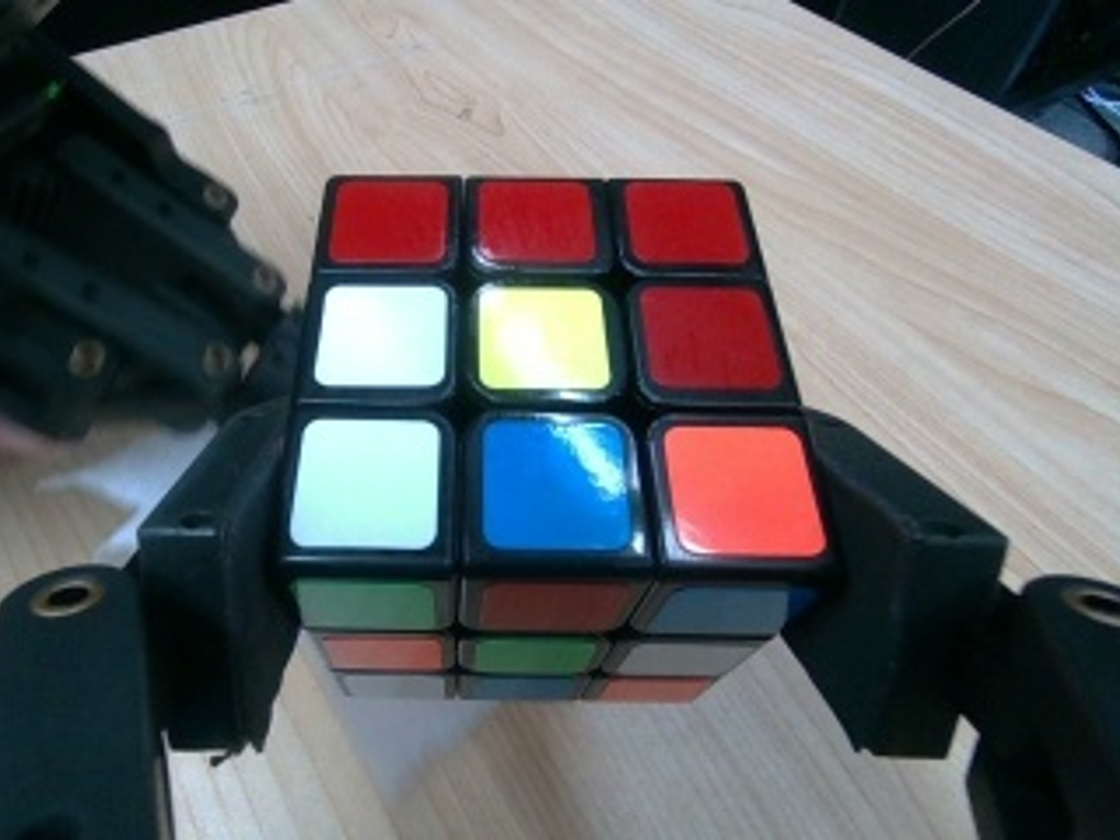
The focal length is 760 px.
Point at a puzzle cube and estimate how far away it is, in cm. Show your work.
Position in the image: (547, 351)
Opposite edges: (290, 436), (811, 443)
Apparent size = √((811 − 290)² + (443 − 436)²) = 521 px
Real size ≈ 4.9 cm
Depth = focal length × real size / apparent size = 760 × 4.9 / 521 = 7.1 cm
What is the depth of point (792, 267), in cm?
26.5
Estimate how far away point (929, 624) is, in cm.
6.1
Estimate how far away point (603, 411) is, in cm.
7.4
